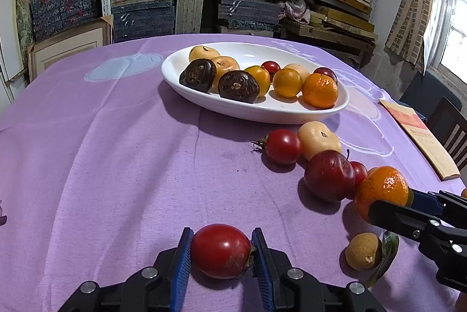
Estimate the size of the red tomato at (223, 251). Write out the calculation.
Real size ≈ 3.1 cm
Edge pixels: (191, 245), (250, 257)
Size in pixels = √((250 - 191)² + (257 - 245)²) = 60 px
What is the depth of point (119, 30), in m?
0.930
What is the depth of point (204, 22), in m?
1.102
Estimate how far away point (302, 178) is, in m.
0.170
